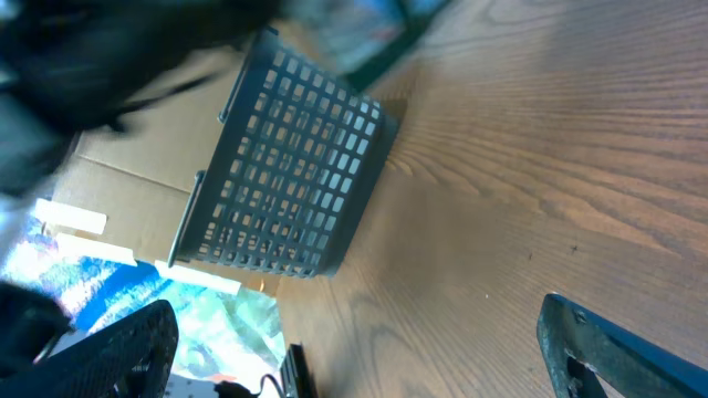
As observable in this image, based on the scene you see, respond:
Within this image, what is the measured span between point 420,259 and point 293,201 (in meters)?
0.253

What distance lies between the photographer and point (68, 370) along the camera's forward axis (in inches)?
2.40

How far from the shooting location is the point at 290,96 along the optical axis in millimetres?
556

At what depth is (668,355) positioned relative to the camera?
0.064m

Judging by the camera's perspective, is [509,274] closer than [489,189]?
Yes

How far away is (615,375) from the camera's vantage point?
6.8cm

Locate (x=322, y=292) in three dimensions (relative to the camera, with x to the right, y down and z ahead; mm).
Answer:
(-55, 185, 700)

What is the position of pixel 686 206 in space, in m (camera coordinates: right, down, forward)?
(0.197, 0.005, 0.208)

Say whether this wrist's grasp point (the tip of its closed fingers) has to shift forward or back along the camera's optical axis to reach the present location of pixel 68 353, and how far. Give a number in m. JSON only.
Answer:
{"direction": "back", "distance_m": 0.029}

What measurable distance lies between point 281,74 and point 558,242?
1.434 feet

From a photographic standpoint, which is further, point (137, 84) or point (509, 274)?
point (509, 274)

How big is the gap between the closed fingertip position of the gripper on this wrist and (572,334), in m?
0.052

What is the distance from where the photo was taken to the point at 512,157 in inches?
13.96

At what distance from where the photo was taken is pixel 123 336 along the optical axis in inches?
2.93

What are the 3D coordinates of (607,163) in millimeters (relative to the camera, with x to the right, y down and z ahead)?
(189, -25, 261)

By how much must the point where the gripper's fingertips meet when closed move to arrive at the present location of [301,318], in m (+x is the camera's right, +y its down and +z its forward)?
(-0.105, 0.225, 0.671)

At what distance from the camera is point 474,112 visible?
0.444m

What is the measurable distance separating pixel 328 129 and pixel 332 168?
6.5cm

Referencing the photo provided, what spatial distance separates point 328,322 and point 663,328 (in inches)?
19.69

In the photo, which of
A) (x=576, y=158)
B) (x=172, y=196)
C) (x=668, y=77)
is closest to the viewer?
(x=668, y=77)

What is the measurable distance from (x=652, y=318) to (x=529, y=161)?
0.540 feet

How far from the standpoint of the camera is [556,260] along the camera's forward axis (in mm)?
271

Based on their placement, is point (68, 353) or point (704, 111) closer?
point (68, 353)

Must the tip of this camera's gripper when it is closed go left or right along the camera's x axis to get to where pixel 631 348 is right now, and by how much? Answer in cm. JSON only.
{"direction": "right", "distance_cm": 5.2}

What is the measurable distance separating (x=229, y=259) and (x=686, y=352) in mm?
554

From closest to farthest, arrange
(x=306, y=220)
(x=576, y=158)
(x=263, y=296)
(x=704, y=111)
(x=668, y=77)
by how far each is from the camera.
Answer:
(x=704, y=111) → (x=668, y=77) → (x=576, y=158) → (x=306, y=220) → (x=263, y=296)

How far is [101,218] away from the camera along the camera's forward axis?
2.986ft
